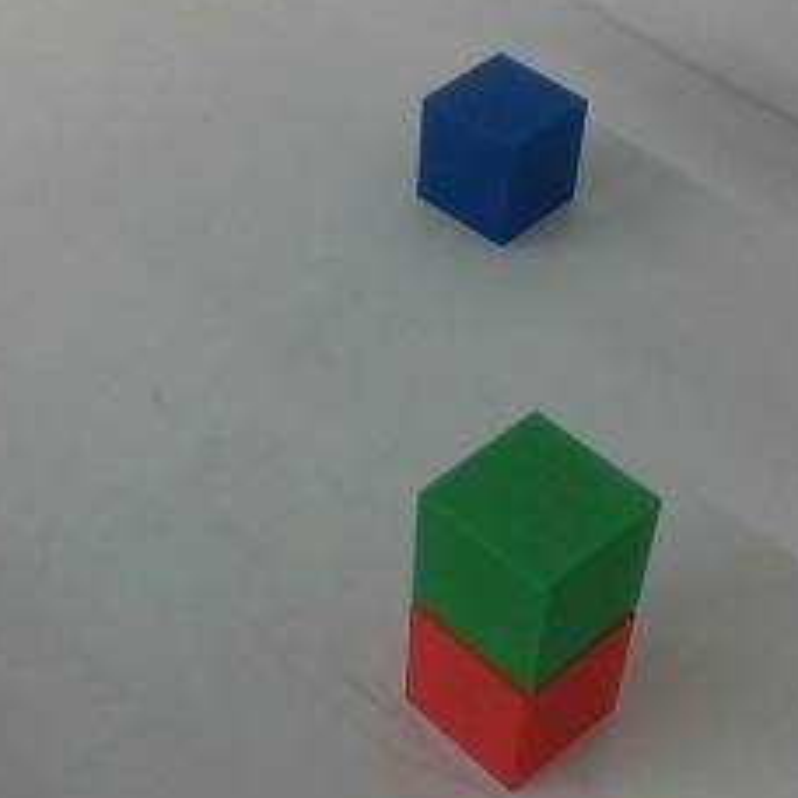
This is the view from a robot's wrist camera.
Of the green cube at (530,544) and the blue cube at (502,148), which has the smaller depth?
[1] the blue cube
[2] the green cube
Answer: [2]
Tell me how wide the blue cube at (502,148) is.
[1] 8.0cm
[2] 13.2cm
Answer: [1]
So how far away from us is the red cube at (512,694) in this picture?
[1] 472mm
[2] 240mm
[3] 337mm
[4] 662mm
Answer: [1]
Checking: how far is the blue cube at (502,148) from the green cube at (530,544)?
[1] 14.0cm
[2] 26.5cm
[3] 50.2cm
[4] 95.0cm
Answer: [2]
